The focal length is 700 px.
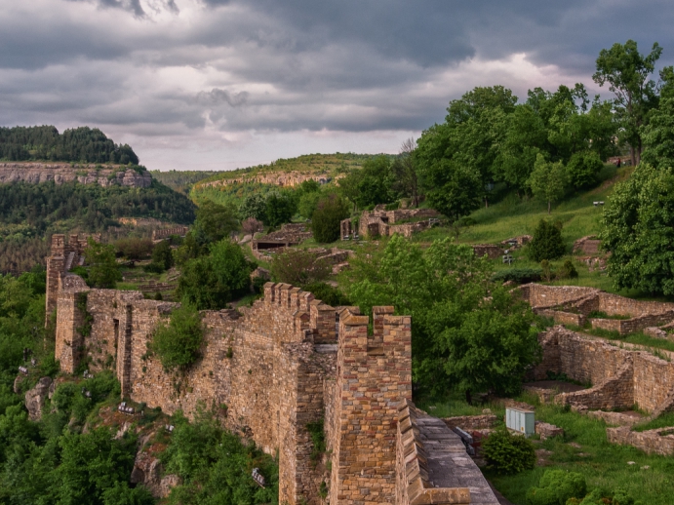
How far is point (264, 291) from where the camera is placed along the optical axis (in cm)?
1864

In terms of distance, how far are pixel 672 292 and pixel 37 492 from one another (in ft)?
81.3

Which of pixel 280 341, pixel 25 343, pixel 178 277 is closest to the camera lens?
pixel 280 341

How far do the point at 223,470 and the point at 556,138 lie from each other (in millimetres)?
51302

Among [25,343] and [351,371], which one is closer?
[351,371]

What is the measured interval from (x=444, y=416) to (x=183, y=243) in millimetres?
44727

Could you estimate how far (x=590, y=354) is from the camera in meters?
23.1

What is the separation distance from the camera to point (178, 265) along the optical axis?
4735 centimetres

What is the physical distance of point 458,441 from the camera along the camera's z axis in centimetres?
1065

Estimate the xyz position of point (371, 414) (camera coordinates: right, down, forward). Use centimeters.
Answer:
(44, 199, 866)

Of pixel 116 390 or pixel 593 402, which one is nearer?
pixel 593 402

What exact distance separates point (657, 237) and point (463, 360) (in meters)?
15.0

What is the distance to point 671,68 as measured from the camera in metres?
55.7

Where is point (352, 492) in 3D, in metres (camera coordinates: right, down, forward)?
(0.21, 2.90, 8.60)

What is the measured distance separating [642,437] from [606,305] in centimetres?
1774

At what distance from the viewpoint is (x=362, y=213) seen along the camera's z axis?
7036 cm

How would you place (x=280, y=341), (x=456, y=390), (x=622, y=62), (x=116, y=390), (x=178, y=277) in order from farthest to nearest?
(x=622, y=62) → (x=178, y=277) → (x=116, y=390) → (x=456, y=390) → (x=280, y=341)

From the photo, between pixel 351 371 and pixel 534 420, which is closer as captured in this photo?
pixel 351 371

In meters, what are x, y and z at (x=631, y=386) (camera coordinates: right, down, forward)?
(8.93, 4.09, 20.41)

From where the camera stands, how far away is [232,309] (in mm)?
30515

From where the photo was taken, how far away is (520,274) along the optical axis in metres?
38.8

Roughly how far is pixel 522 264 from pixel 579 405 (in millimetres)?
24038

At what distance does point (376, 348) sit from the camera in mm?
8599
